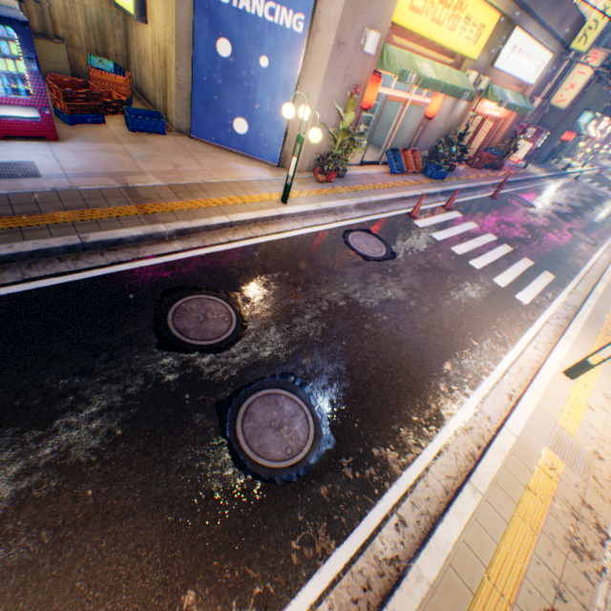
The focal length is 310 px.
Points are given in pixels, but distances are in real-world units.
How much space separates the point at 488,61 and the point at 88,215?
50.4 feet

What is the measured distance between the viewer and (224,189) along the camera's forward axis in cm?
756

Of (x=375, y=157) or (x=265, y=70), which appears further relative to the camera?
(x=375, y=157)

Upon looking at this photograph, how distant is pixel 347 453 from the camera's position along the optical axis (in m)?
4.08

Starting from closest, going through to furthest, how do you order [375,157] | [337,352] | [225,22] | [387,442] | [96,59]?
1. [387,442]
2. [337,352]
3. [225,22]
4. [96,59]
5. [375,157]

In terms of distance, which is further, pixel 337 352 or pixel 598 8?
pixel 598 8

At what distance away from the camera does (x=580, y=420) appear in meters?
5.51

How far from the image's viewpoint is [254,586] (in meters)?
2.93

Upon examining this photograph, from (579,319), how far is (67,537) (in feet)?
36.4

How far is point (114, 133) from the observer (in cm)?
793

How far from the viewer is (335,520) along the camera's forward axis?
11.5 ft

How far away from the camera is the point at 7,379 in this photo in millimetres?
3535

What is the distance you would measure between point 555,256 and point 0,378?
51.4 ft

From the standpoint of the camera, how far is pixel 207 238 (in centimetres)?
636

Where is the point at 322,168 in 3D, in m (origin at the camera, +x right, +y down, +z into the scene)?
(0.52, -4.29, 9.57)

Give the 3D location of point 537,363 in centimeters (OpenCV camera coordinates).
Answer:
(506, 126, 665)

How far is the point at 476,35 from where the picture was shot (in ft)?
34.5

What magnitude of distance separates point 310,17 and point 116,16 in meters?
6.57

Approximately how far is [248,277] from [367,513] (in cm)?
420

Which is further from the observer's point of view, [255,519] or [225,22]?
[225,22]

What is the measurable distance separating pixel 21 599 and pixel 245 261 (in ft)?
16.8

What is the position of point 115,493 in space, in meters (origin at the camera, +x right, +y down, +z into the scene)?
(-1.94, 1.91, 3.11)

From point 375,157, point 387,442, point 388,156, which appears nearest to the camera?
point 387,442
